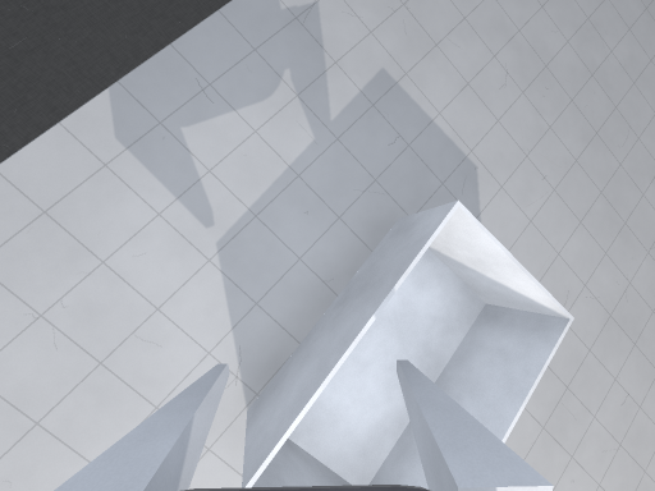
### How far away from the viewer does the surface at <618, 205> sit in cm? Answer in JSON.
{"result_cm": 31.5}

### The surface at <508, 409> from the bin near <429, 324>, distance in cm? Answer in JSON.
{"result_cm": 7.9}

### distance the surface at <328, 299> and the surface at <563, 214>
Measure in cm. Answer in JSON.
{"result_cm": 26.9}

